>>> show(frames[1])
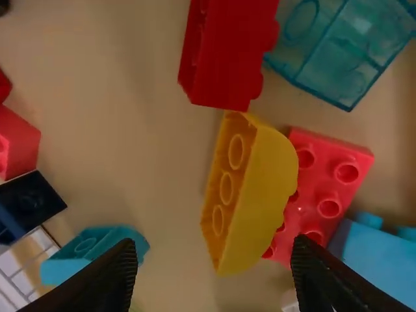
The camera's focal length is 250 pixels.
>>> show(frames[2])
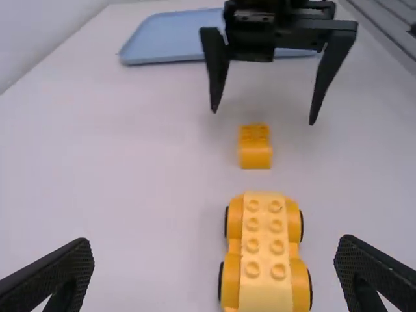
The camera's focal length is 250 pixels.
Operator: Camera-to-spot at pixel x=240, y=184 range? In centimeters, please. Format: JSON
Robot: {"estimate_cm": 25.6}
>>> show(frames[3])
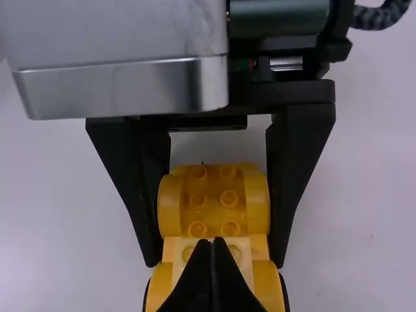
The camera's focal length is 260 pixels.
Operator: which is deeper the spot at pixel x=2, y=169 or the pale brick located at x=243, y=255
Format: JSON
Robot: {"estimate": "spot at pixel x=2, y=169"}
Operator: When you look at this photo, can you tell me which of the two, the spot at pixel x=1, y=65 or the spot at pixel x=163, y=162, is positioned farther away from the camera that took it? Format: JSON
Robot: {"estimate": "spot at pixel x=1, y=65"}
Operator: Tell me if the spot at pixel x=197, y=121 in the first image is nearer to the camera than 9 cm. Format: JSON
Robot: {"estimate": false}
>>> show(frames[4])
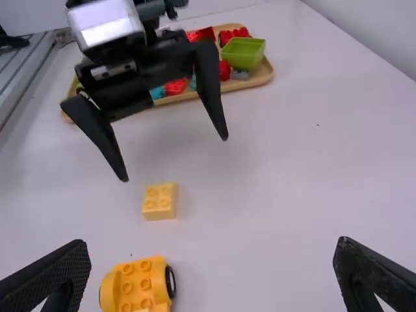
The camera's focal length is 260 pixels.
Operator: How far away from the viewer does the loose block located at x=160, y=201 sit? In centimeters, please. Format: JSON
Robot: {"estimate_cm": 27.3}
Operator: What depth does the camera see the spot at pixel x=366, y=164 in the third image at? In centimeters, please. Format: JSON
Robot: {"estimate_cm": 15.7}
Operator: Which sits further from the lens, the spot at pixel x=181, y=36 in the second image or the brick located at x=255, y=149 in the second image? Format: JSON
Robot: {"estimate": "spot at pixel x=181, y=36 in the second image"}
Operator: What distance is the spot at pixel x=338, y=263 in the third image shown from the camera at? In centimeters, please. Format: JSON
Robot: {"estimate_cm": 12.8}
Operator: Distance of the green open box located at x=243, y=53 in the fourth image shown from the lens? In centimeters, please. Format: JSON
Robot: {"estimate_cm": 45.7}
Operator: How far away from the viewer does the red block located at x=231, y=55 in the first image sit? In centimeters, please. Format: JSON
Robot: {"estimate_cm": 7.4}
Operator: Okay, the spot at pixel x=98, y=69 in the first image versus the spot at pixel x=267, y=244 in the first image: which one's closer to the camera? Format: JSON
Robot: {"estimate": "spot at pixel x=267, y=244 in the first image"}
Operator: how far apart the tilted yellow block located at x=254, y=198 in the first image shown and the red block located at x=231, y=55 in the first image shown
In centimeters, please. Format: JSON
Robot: {"estimate_cm": 4.5}
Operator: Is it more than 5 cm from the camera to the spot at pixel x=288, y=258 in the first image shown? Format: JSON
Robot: {"estimate": true}
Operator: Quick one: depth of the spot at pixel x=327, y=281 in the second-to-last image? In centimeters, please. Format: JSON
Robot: {"estimate_cm": 12.4}
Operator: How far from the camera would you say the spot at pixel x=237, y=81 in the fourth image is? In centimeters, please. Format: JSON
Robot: {"estimate_cm": 44.5}
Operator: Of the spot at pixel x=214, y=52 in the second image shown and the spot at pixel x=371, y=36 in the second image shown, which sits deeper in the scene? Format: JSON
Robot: {"estimate": "spot at pixel x=371, y=36 in the second image shown"}
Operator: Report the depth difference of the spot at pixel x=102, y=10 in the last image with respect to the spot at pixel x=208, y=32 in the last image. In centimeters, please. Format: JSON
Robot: {"estimate_cm": -40.6}
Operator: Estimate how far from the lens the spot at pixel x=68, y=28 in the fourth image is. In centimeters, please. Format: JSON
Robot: {"estimate_cm": 66.9}
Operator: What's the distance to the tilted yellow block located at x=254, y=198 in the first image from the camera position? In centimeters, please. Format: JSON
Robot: {"estimate_cm": 8.5}
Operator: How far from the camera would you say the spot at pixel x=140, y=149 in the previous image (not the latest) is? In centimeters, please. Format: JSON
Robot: {"estimate_cm": 10.9}
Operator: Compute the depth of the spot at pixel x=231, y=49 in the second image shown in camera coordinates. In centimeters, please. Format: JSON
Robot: {"estimate_cm": 27.2}
